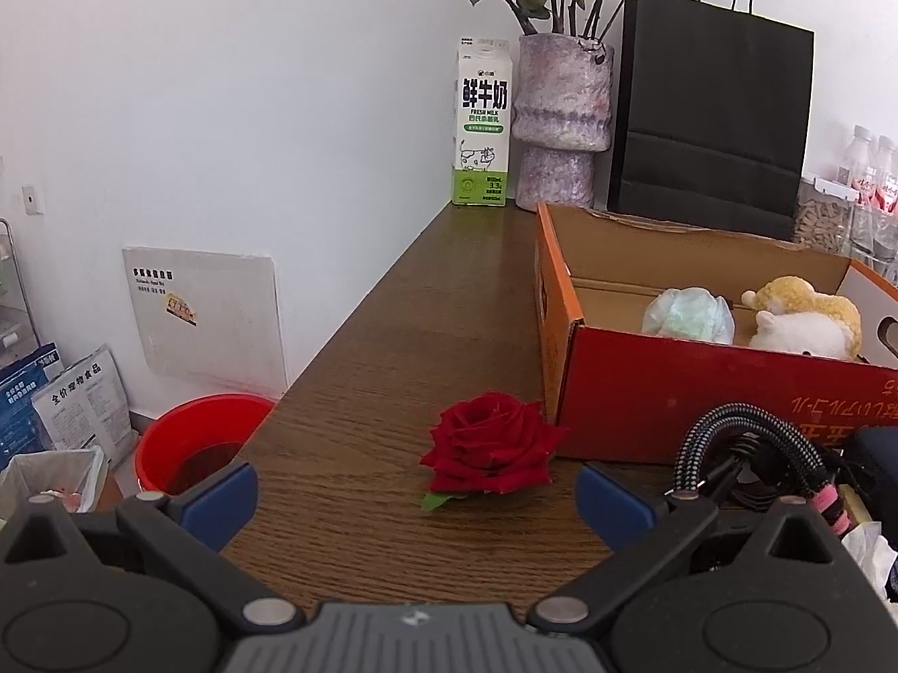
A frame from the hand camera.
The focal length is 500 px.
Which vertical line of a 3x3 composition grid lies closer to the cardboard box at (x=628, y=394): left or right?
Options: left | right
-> right
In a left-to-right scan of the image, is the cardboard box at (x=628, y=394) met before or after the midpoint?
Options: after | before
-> after
